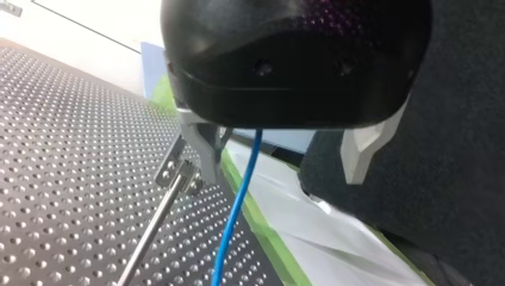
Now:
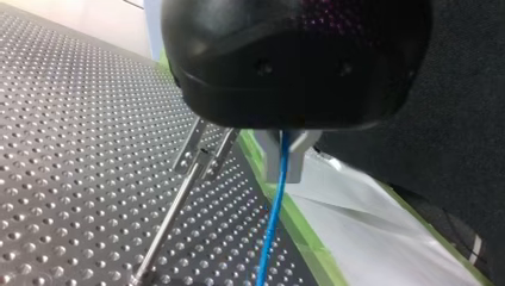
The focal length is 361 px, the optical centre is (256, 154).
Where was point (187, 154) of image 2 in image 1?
[170, 164]
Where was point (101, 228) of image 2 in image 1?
[73, 252]
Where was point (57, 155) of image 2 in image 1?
[34, 176]
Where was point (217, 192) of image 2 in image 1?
[201, 224]
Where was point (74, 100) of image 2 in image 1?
[59, 127]
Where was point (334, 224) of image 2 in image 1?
[323, 265]
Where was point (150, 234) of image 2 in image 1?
[126, 260]
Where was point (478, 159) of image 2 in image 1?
[467, 204]
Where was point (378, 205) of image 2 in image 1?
[368, 249]
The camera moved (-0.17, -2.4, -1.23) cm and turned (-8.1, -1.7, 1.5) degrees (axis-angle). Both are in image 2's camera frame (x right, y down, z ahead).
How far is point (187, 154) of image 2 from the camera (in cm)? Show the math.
Same point in image 1: (170, 164)
Lens distortion: small
Corrected for the turn = (170, 164) rotated by (8.1, 1.7, -1.5) degrees = (180, 115)
Shift in y = 115 - 154 = -39 px
Pixels from centre = 115 - 154 = -39 px
Depth = (focal length · move down - pixels from centre · move ahead) / shift = (361 · (-2.4) - (-39) · (-1.23)) / (-39) = (-866.4 - 47.97) / (-39) = -914.37 / (-39) = 23.4 cm
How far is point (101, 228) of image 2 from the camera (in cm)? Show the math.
Same point in image 1: (73, 252)
Lens distortion: small
Corrected for the turn = (73, 252) rotated by (8.1, 1.7, -1.5) degrees = (93, 202)
Shift in y = 202 - 228 = -26 px
Pixels from centre = 202 - 154 = 48 px
Depth = (focal length · move down - pixels from centre · move ahead) / shift = (361 · (-2.4) - 48 · (-1.23)) / (-26) = (-866.4 - (-59.04)) / (-26) = -807.36 / (-26) = 31.1 cm
